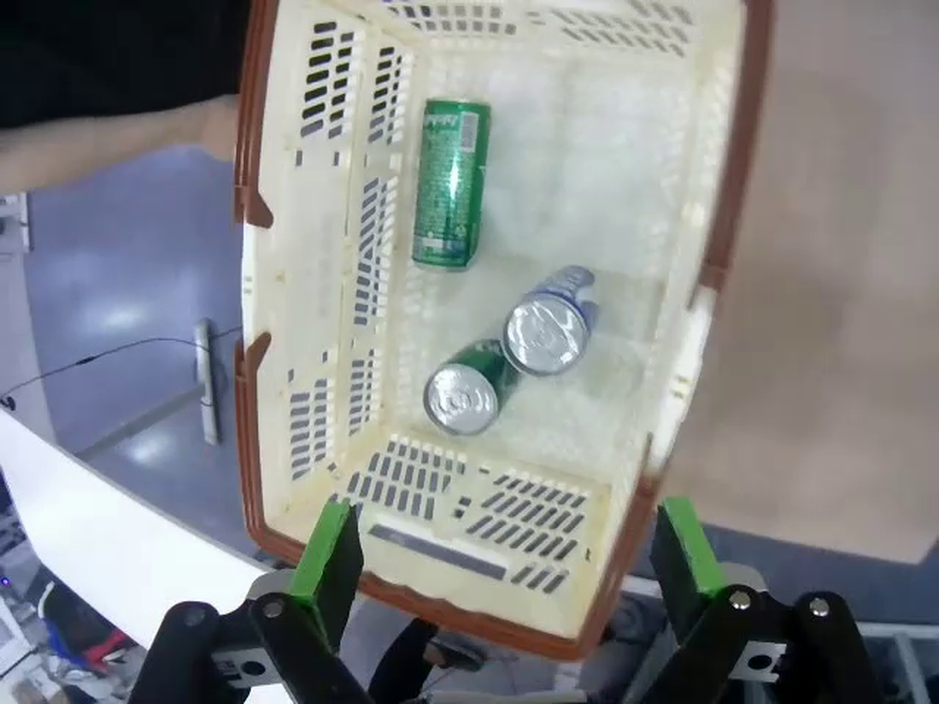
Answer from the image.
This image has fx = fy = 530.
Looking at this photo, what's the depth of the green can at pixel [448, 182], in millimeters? The green can at pixel [448, 182] sits about 376 millimeters away.
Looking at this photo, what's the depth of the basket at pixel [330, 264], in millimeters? The basket at pixel [330, 264] sits about 363 millimeters away.
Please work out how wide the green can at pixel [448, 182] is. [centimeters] 4.9 centimeters or so.
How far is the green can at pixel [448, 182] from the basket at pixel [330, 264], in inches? About 4.1 inches apart.
